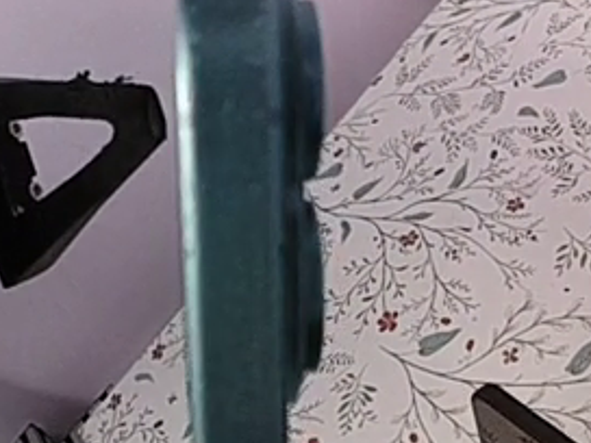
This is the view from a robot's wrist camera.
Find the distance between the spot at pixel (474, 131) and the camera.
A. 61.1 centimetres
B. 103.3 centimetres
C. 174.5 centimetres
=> A
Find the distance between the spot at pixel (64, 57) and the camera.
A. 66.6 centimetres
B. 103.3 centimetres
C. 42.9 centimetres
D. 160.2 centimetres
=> A
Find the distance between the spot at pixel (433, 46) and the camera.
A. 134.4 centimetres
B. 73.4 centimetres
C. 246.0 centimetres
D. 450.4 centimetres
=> B
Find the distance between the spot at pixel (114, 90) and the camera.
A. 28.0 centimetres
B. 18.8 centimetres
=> B
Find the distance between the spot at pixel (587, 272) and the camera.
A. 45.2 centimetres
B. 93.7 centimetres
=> A
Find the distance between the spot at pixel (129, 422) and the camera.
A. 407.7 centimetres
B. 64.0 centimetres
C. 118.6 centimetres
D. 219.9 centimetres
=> B
